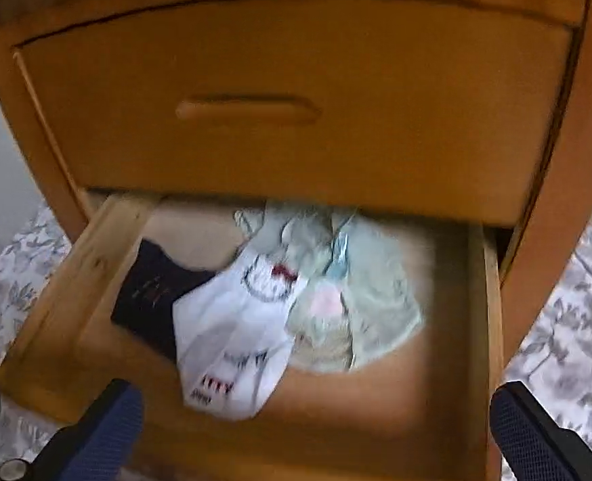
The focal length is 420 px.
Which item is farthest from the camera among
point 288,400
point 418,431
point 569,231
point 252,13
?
point 288,400

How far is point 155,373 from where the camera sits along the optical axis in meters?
0.325

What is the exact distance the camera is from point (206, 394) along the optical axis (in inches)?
11.91

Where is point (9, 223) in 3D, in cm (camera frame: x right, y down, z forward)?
(-100.1, -7.0, 120.4)

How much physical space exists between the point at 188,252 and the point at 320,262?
14.5 centimetres

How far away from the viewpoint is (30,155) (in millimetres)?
327

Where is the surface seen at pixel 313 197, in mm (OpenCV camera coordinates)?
(13, -31, 299)

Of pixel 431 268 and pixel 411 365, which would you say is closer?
pixel 411 365

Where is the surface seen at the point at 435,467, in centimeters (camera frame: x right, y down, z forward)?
(9.8, 16.1, 25.2)

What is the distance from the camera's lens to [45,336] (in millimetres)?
306

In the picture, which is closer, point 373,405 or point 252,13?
point 252,13

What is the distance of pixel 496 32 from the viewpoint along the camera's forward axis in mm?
179

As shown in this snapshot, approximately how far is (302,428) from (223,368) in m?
0.077

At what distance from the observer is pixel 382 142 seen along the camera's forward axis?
0.251 m

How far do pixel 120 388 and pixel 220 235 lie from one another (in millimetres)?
336

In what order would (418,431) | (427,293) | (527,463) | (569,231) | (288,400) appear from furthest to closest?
(427,293) → (288,400) → (418,431) → (569,231) → (527,463)

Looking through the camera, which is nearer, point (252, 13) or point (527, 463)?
point (527, 463)

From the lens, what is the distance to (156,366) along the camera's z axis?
12.97 inches

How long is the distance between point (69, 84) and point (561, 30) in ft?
1.077

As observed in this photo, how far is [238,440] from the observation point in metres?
0.282

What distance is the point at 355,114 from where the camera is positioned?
0.794ft

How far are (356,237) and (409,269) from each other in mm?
64

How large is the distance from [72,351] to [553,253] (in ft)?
1.373
